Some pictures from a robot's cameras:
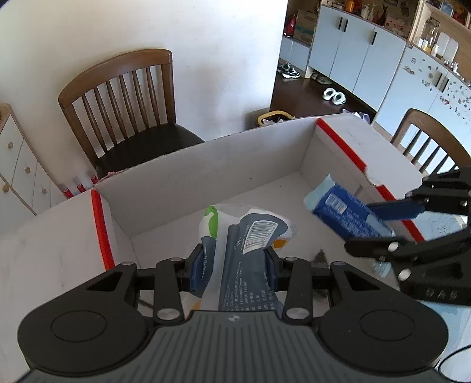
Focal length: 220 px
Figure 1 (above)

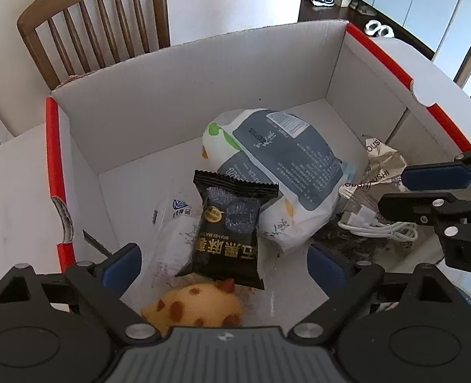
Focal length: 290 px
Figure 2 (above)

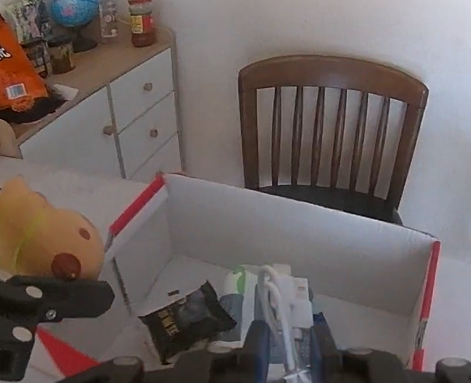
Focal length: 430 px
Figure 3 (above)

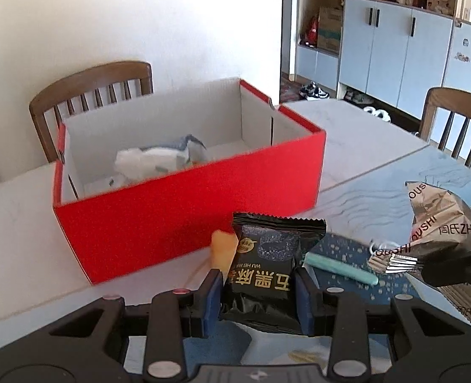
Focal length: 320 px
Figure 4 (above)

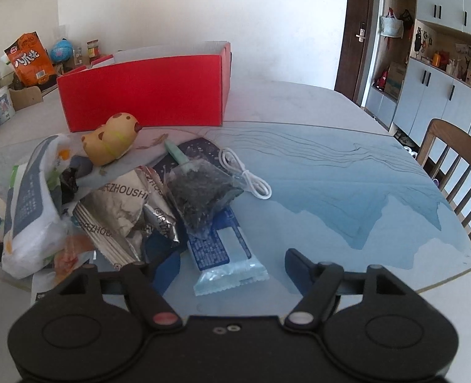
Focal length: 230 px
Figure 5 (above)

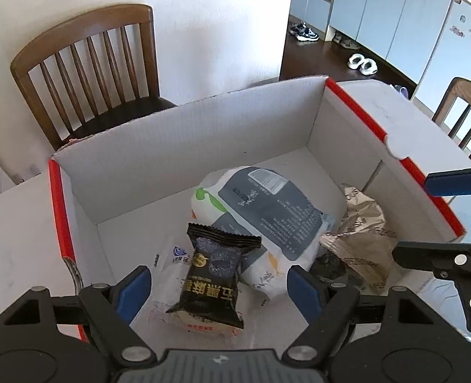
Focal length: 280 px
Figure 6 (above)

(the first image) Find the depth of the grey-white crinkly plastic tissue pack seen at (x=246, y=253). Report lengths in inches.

~5.0 inches

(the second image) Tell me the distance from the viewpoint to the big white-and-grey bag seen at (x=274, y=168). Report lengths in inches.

~8.6 inches

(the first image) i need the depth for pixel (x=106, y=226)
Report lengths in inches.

~6.6 inches

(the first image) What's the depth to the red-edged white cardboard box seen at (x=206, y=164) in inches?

~9.2 inches

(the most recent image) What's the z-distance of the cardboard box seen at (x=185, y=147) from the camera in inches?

~10.2 inches

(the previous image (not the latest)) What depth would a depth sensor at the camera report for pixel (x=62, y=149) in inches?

~5.9 inches

